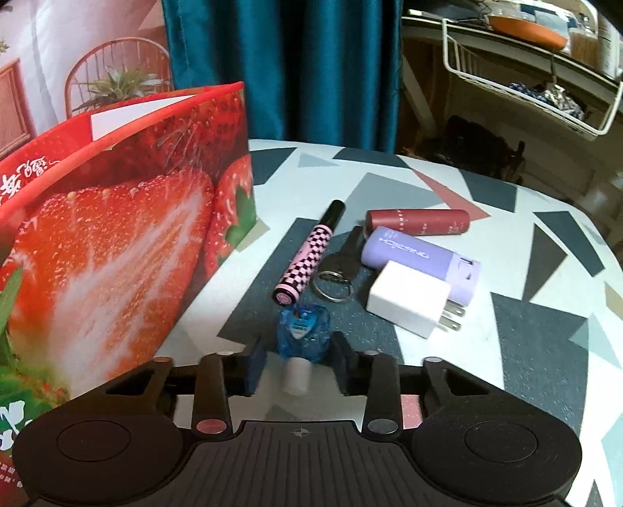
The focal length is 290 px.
viewer distance to the surface at column 168, row 432 (millimeters) ... 51
viewer distance to the surface at column 192, row 78 (millimeters) ... 422
viewer distance to the surface at column 313, row 71 (millimeters) ... 399
viewer distance to the surface at column 220, row 302 (millimeters) ... 199
viewer distance to the surface at column 145, row 376 (millimeters) ... 78
viewer distance to the surface at column 257, row 330 (millimeters) ... 182
the surface at column 145, row 376 to the surface at column 313, row 71 dist (millimeters) ... 489
Distance (the surface at column 257, row 330, the surface at column 168, row 432) (millimeters) ... 131
